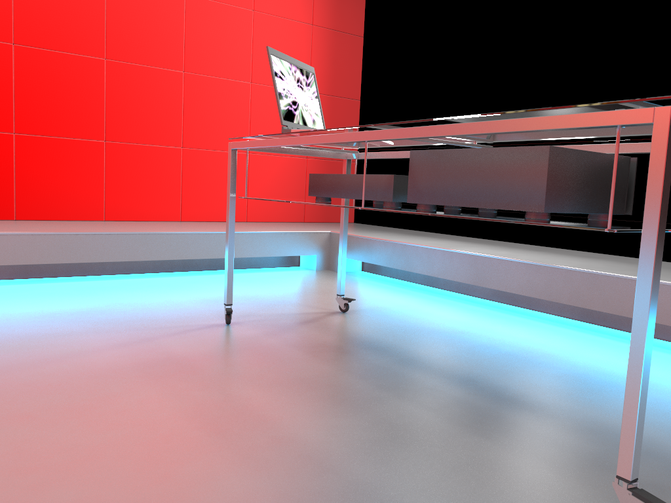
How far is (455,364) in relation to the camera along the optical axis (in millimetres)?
1808

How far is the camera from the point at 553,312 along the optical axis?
266 cm

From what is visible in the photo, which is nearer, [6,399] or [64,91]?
[6,399]

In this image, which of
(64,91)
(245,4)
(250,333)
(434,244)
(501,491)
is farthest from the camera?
(245,4)

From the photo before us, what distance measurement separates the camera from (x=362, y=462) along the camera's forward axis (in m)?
1.13

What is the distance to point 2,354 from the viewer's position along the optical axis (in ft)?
5.53

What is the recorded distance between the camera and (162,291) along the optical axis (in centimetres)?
277

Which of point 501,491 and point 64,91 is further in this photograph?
point 64,91

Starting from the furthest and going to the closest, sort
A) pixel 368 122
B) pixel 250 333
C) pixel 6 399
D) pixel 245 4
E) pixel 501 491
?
1. pixel 368 122
2. pixel 245 4
3. pixel 250 333
4. pixel 6 399
5. pixel 501 491

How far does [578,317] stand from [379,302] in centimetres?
88

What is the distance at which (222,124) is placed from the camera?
4072 mm

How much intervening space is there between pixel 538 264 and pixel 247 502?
1.87 m

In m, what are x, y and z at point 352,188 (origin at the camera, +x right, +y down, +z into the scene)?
(0.05, -0.19, 1.78)

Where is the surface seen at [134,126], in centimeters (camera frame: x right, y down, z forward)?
(-129, -80, 373)

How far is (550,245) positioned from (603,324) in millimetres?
945

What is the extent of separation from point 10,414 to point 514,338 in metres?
1.66

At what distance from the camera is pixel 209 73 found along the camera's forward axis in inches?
157

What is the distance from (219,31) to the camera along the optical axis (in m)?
3.98

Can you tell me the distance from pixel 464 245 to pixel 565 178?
6.41 ft

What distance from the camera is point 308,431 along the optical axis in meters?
1.26

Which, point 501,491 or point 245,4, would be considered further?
point 245,4

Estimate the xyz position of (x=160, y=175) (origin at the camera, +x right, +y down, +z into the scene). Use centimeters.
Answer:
(-116, -51, 386)

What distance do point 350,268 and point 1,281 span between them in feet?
6.40
